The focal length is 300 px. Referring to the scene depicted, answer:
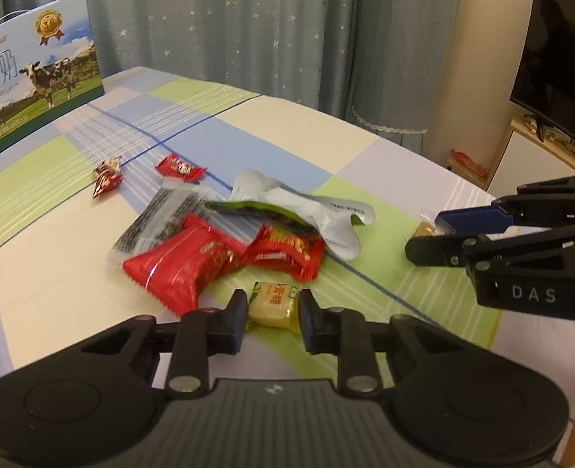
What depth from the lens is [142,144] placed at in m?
0.296

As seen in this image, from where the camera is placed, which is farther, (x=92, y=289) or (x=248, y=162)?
(x=248, y=162)

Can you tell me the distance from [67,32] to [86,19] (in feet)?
0.126

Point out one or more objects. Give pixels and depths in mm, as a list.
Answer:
- silver-green pouch (302, 210): 195 mm
- yellow-green snack packet (272, 310): 152 mm
- checked tablecloth (59, 275): 176 mm
- large red packet (185, 265): 153 mm
- dark seed bar (164, 214): 193 mm
- smaller red packet (286, 251): 181 mm

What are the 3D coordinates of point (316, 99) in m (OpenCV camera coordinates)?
(0.116, -0.523, 1.104)

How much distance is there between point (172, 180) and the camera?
0.747 ft

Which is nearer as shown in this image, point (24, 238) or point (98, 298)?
point (98, 298)

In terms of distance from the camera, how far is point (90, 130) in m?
0.328

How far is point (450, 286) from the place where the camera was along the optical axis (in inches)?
7.20

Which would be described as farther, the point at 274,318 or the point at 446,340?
the point at 274,318

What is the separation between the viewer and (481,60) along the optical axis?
97.1cm

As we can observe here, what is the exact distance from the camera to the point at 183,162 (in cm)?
24.8

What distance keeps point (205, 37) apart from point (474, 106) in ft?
3.913

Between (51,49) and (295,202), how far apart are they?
0.471 meters

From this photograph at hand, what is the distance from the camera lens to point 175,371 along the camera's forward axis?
0.065 m

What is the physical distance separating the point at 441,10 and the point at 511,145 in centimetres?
59.0

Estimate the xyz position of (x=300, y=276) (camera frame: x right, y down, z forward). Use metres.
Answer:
(0.008, 0.025, 0.181)

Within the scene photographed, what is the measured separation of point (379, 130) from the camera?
1179 millimetres
